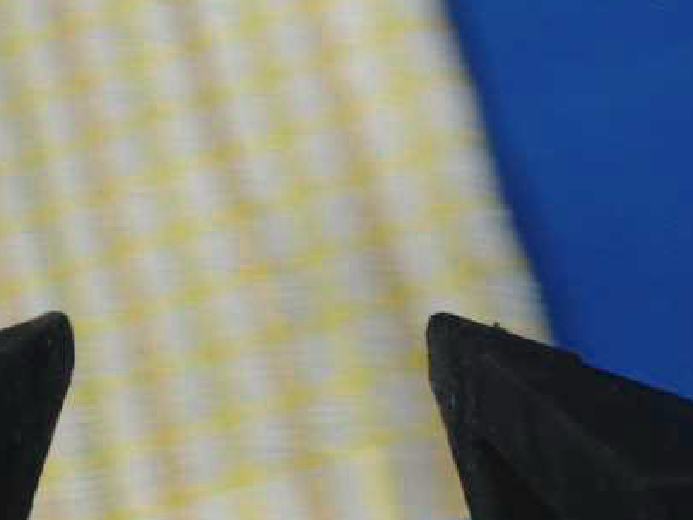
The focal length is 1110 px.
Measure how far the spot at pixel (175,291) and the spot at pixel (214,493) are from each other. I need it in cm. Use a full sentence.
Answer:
The distance of the spot at pixel (175,291) from the spot at pixel (214,493) is about 4.3 cm.
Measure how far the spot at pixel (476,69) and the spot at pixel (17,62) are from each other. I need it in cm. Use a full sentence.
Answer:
The segment joining the spot at pixel (476,69) and the spot at pixel (17,62) has a length of 10.1 cm.
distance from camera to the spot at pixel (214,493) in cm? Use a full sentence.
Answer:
From the look of it, the spot at pixel (214,493) is 22.3 cm from the camera.
